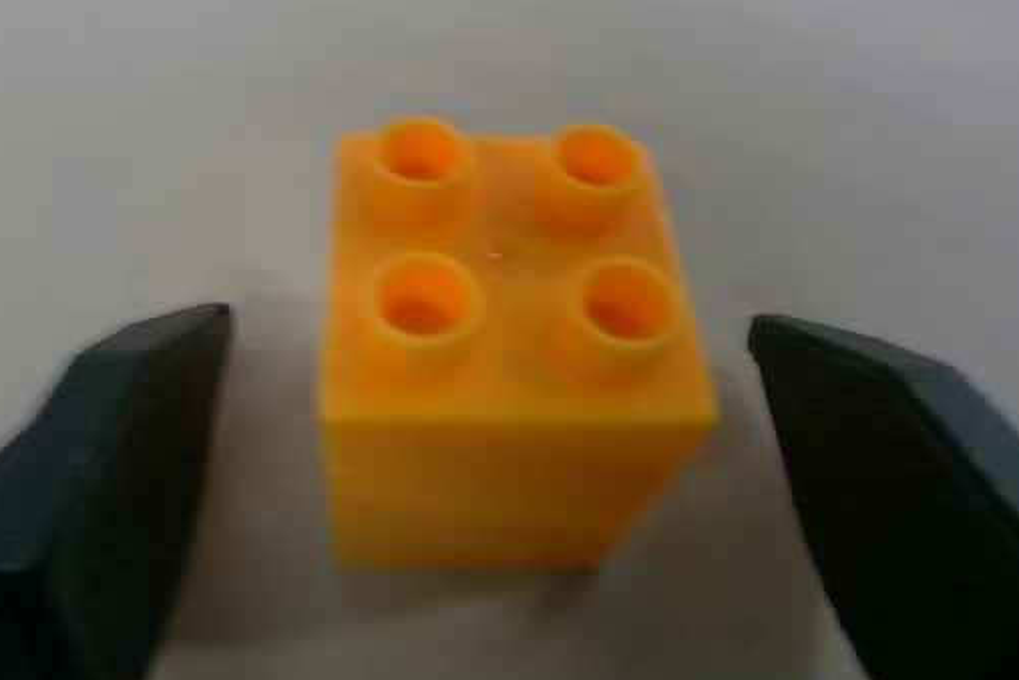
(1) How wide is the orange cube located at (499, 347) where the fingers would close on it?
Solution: Something like 3.4 centimeters.
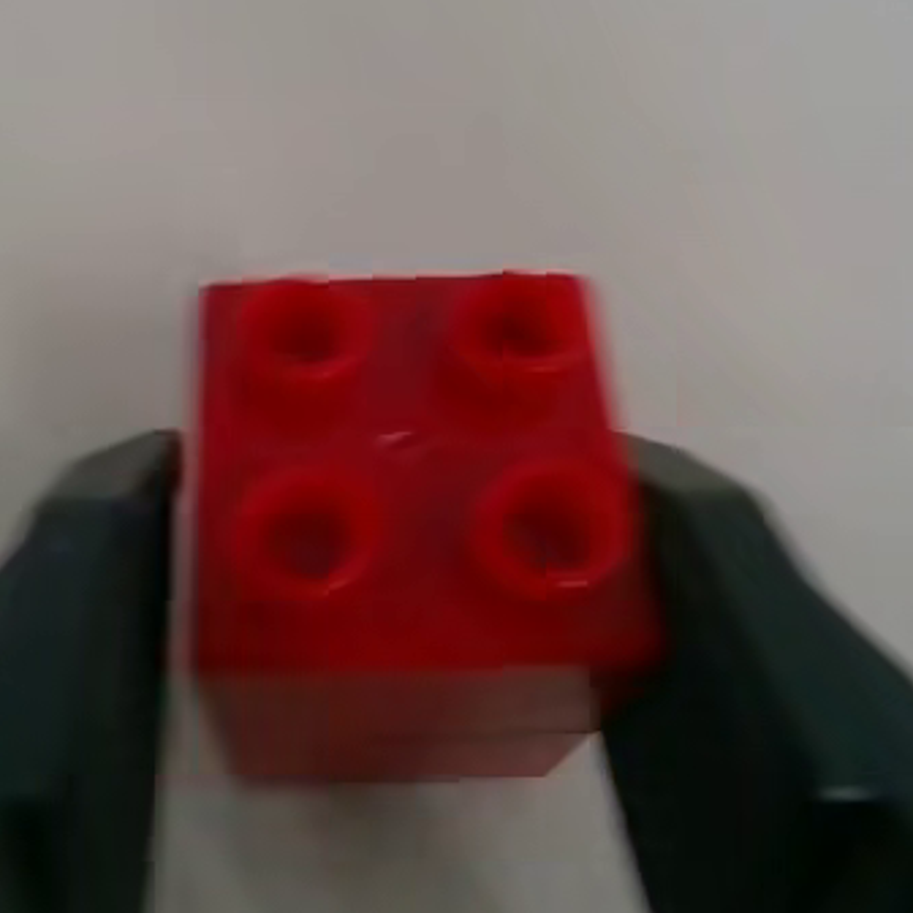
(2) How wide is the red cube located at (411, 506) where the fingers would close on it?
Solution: Something like 3.2 centimeters.
